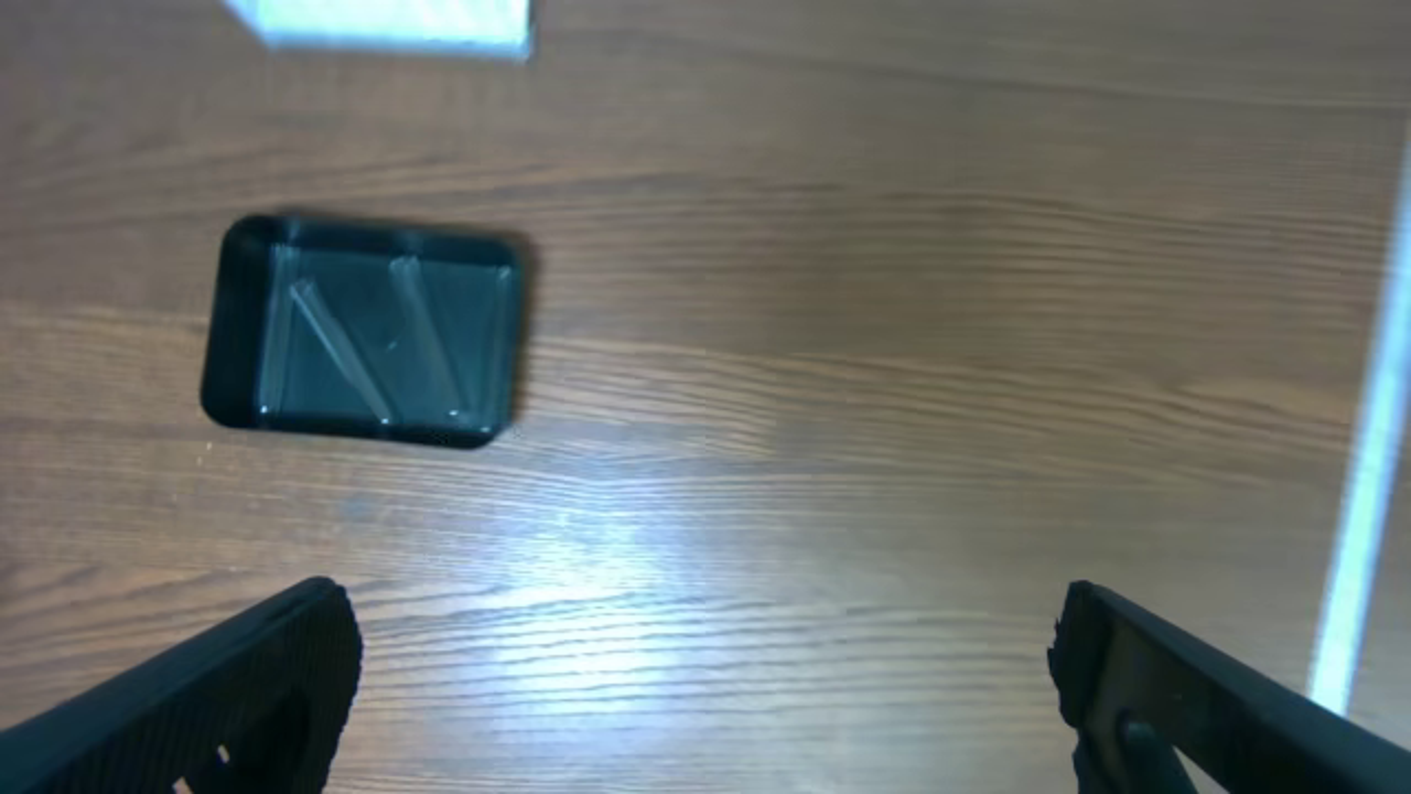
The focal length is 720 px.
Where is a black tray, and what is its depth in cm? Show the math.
Pixel: (364, 316)
Endpoints: (212, 317), (518, 344)
Span in the image = √((518 - 212)² + (344 - 317)²) = 307 px
Real span ≈ 18.3 cm
Depth = focal length × real span / span in the image = 720 × 18.3 / 307 = 42.9 cm
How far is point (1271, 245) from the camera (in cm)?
51.1
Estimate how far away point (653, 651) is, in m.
0.464
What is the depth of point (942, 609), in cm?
47.7
